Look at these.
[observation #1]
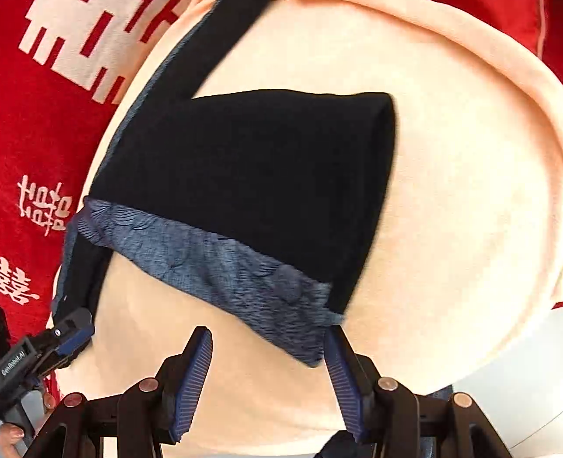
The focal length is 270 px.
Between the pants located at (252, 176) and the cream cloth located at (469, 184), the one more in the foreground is the cream cloth.
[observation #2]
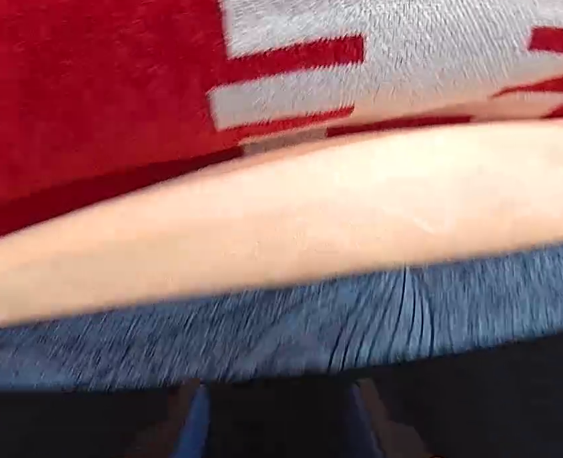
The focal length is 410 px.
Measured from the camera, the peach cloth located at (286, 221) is 6.5 inches away.
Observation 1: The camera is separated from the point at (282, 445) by 6.4 inches.
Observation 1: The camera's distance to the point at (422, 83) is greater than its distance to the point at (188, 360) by 1.3 inches.
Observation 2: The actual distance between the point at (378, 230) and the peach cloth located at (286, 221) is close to 1.5 inches.
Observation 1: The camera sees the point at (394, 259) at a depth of 4.8 inches.
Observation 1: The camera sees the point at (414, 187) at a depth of 4.7 inches.
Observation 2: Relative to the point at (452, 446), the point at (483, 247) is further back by 1.5 inches.
